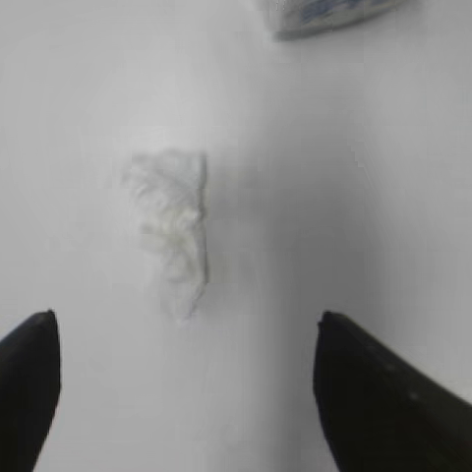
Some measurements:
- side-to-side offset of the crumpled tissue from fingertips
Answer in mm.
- 6 mm left
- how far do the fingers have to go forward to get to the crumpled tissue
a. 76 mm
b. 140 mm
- b. 140 mm
